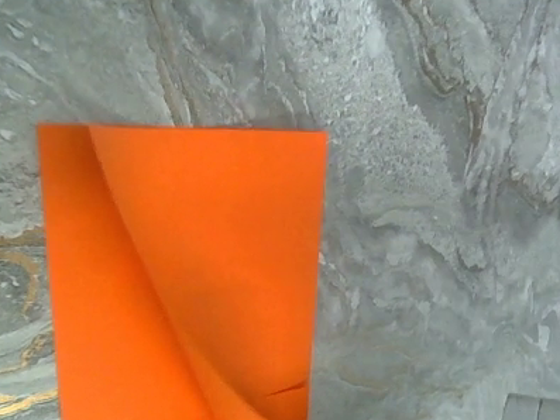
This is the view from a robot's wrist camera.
Along the camera's viewing axis, point (457, 137) is 28cm out.
Of the two, the paper near (185, 281) and point (264, 392), the farther is point (264, 392).
The distance between the lens and point (51, 334) is 15cm.
Checking point (247, 413) against point (43, 351), the farther from the camera turns out to be point (247, 413).
The direct distance between point (480, 6) and the paper near (185, 281) works out to 21cm.
